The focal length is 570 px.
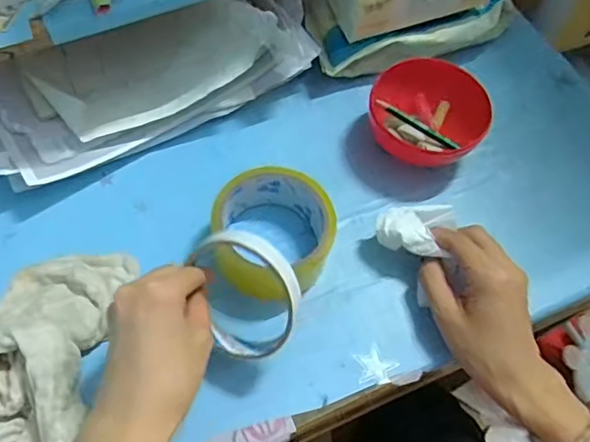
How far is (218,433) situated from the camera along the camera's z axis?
1.279 ft

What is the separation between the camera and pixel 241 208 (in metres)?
0.461

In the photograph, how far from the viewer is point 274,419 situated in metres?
0.400

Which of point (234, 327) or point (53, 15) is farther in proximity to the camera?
point (234, 327)

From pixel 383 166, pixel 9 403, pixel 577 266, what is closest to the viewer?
pixel 9 403

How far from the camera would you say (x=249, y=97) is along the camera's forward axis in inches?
20.06

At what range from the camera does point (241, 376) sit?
40.5 centimetres

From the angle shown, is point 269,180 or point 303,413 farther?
point 269,180

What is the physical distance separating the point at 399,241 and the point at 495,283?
72mm

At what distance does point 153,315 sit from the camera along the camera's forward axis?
1.054ft

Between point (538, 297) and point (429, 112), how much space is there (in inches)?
10.30

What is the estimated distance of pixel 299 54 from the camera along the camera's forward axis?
20.20 inches

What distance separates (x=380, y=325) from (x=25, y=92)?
34.7 centimetres

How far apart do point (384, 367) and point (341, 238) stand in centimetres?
10.7

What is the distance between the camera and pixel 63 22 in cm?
37.9

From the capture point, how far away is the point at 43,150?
448 millimetres

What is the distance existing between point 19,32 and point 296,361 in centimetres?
30.4

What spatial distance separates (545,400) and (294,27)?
356mm

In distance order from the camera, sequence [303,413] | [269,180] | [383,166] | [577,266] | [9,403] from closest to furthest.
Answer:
1. [9,403]
2. [303,413]
3. [269,180]
4. [383,166]
5. [577,266]

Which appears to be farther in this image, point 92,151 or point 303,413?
point 92,151

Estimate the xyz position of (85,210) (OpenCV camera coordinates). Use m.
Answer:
(-0.174, -0.008, 0.457)

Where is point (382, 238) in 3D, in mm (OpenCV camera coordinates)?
(66, 13, 446)

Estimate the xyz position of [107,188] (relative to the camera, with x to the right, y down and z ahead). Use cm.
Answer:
(-15.7, -2.7, 46.2)
